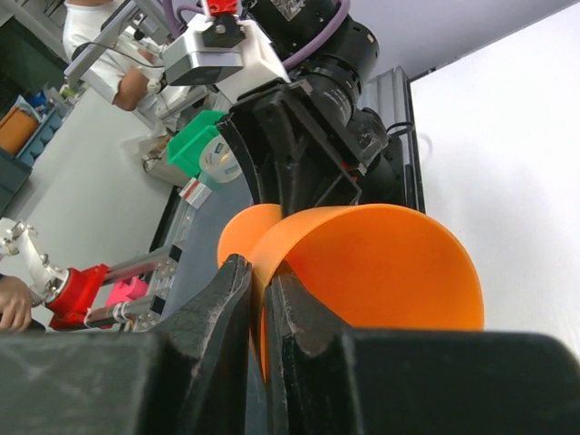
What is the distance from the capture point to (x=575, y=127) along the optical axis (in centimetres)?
46.5

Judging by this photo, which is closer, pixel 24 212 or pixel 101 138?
pixel 24 212

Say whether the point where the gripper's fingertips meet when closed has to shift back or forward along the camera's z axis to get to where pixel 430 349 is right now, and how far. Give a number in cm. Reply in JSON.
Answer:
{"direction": "back", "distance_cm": 11.5}

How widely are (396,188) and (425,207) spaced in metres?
0.05

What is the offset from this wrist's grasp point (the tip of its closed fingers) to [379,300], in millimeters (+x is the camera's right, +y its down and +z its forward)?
(52, 20, 30)

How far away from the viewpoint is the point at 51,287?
84.4 cm

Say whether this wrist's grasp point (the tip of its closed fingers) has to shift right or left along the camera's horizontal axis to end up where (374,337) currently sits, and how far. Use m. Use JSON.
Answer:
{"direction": "right", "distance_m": 0.019}

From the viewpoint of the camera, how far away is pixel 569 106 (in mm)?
484

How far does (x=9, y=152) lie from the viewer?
6.315 feet

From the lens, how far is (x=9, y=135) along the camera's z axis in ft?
6.72

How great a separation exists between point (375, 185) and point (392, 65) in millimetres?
321

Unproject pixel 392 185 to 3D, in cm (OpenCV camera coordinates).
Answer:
(14.2, -4.5, 55.1)

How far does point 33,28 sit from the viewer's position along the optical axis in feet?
8.18

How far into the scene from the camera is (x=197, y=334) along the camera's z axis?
72 mm

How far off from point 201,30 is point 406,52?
58.1 centimetres

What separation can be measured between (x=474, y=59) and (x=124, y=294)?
2.697ft

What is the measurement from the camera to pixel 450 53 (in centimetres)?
71.1

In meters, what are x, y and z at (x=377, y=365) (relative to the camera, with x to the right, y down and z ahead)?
(0.007, 0.012, 0.033)

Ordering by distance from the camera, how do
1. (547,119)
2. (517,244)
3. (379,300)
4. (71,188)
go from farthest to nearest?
(71,188) → (547,119) → (517,244) → (379,300)

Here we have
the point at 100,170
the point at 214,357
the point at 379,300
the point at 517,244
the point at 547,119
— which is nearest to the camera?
the point at 214,357

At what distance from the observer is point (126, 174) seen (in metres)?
2.51

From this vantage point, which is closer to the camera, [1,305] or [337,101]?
[337,101]

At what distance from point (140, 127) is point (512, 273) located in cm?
277.0

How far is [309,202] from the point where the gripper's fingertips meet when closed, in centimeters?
13.8

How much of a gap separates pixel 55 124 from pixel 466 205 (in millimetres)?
2516

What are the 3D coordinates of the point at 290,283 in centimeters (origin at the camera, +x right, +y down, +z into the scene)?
(0.0, 1.8, 10.9)

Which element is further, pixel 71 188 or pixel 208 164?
pixel 71 188
